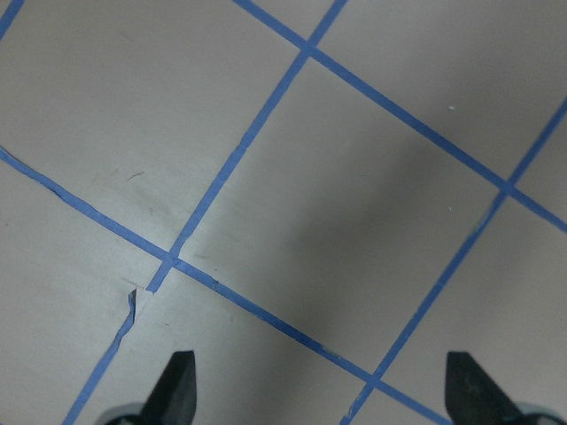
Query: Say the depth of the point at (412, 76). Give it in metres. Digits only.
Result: 0.430
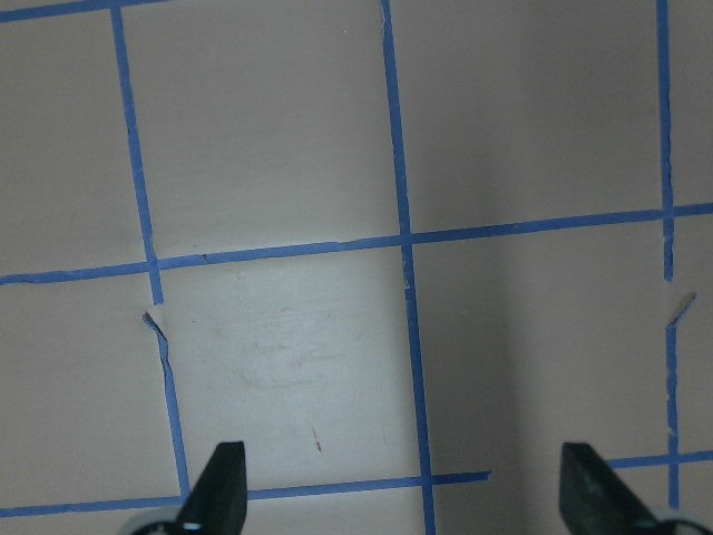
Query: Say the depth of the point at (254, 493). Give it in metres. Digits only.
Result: 0.516
